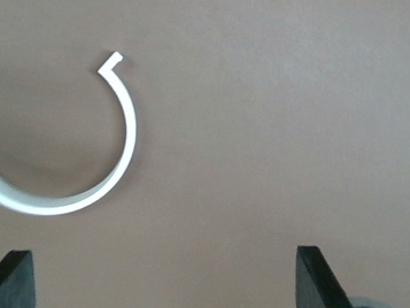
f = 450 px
To be in line with the white curved strip at pixel column 130, row 135, the fingertips should slide 5 centimetres to the left.
The white curved strip at pixel column 130, row 135 lies ahead of the gripper tips, along the gripper axis, by 26 centimetres.
